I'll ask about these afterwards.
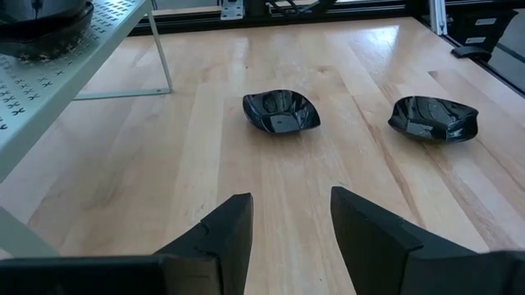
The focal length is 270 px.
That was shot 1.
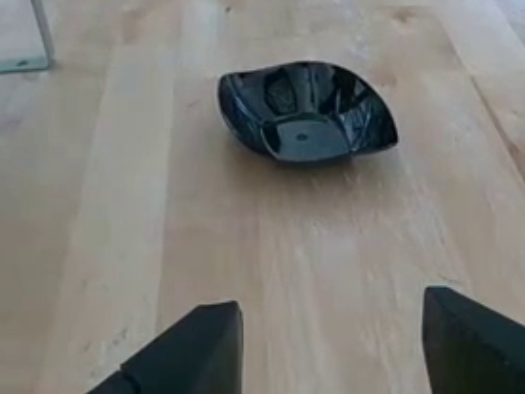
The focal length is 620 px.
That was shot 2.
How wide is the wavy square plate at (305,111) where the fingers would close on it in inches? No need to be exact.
roughly 3 inches
